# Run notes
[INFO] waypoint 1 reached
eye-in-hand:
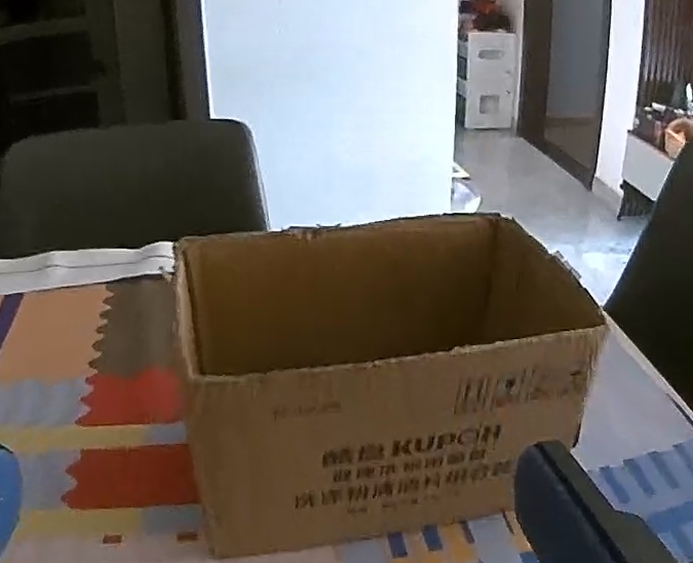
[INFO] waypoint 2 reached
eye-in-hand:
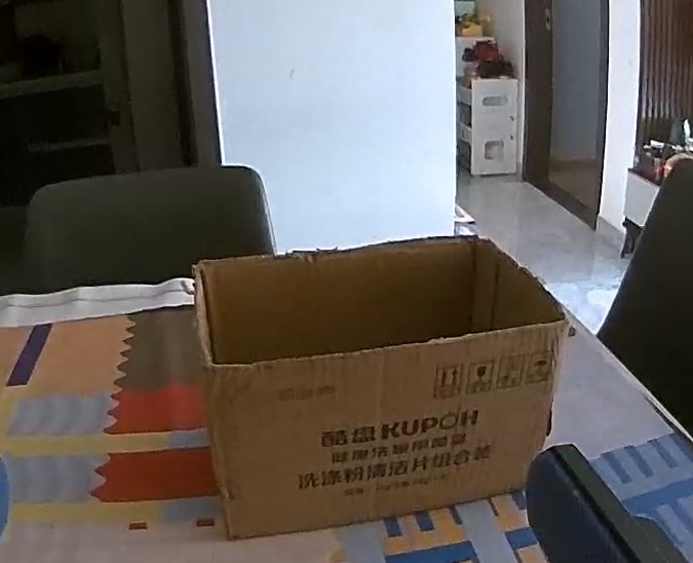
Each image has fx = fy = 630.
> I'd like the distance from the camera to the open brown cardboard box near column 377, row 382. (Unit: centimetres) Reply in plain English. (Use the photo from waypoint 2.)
From where the picture was taken, the open brown cardboard box near column 377, row 382 is about 36.4 cm away.
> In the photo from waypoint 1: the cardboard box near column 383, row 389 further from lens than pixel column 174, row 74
no
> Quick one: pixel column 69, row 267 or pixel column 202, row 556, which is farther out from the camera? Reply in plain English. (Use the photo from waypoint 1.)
Of the two, pixel column 202, row 556 and pixel column 69, row 267, the farther is pixel column 69, row 267.
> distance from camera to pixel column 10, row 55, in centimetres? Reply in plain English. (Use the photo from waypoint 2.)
Pixel column 10, row 55 is at a depth of 308.8 cm.
